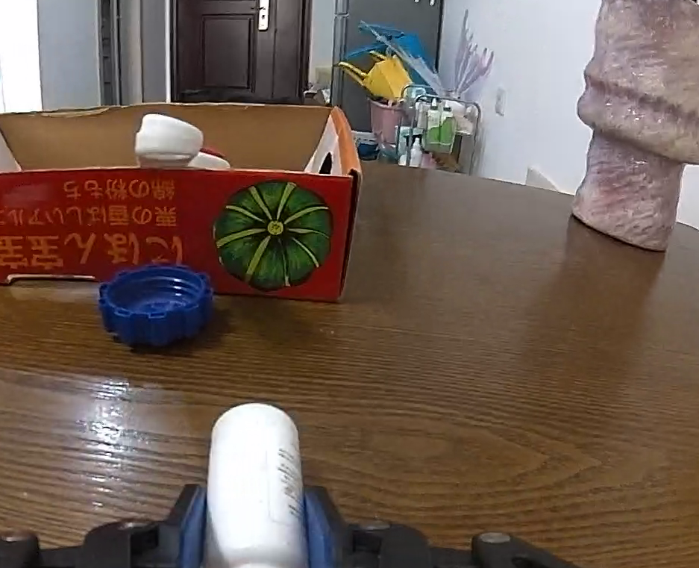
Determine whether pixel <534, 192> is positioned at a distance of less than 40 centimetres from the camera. no
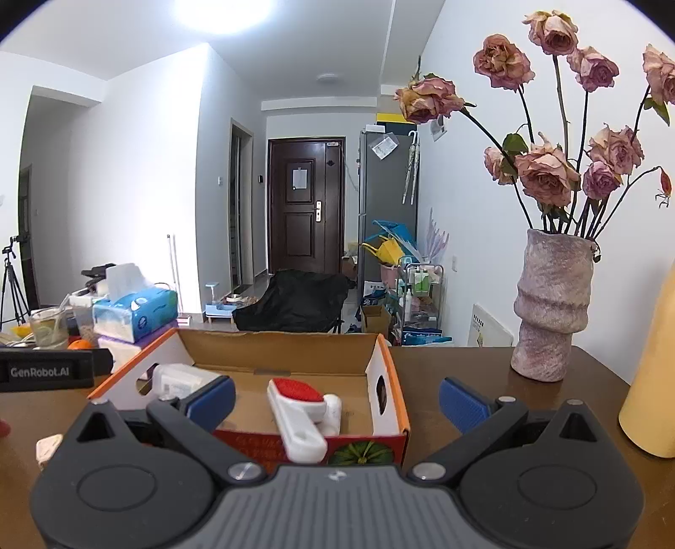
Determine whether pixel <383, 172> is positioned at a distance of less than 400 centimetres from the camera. yes
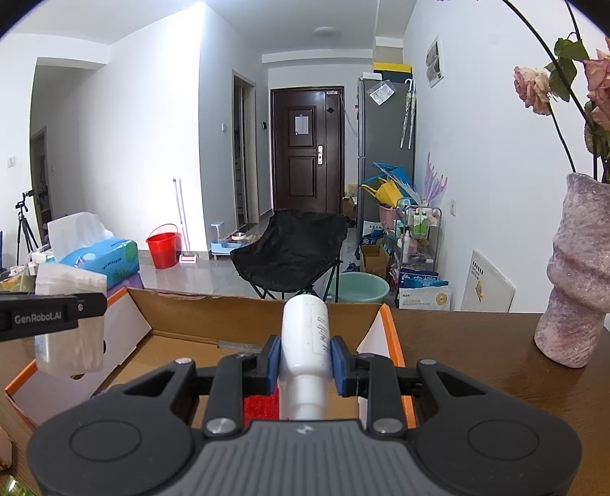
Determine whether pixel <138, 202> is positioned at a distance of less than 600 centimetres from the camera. yes
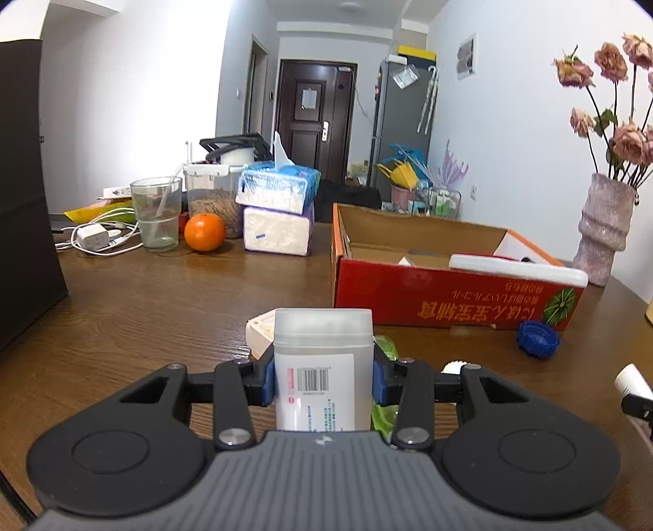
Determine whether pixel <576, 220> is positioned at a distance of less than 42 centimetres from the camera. no
